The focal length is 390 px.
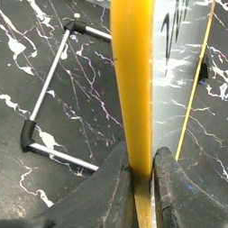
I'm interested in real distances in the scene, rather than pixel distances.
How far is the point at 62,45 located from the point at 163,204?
1.157ft

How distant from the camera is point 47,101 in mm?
401

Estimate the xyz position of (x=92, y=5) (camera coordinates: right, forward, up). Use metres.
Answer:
(-0.024, 0.458, 0.128)

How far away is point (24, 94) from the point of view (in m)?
0.398

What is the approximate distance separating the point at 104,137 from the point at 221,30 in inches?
8.66

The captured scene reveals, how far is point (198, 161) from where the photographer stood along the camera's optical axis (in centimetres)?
41.6

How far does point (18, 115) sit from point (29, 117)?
1.0 centimetres

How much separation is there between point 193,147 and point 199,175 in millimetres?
31

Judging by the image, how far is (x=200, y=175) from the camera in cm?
41.1

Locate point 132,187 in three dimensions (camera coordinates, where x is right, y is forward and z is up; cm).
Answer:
(0.6, 12.3, -2.3)

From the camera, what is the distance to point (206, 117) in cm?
43.9

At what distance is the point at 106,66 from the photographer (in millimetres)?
433

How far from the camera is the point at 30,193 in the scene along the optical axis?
364mm

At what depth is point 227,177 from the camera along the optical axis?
1.369 feet

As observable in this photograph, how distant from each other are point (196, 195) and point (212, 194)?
0.332 metres

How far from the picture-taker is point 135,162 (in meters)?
0.112

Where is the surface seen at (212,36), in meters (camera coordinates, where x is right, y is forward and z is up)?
(0.127, 0.486, 0.099)
